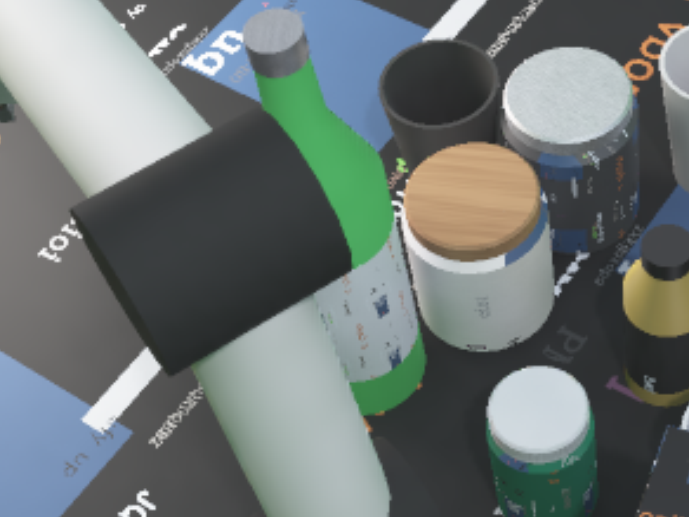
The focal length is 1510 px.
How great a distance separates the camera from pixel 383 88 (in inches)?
38.40

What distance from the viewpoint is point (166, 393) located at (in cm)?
98.9

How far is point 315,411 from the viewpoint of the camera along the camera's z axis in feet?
2.052

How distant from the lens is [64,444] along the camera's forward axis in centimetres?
97.8

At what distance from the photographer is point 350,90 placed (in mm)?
1121

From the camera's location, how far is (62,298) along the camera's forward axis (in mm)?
1049

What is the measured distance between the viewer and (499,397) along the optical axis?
2.701 feet

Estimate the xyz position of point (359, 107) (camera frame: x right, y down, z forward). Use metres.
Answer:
(0.012, -0.110, 1.110)

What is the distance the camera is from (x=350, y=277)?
83.9 centimetres

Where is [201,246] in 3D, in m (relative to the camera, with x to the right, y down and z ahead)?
(-0.051, -0.004, 0.551)
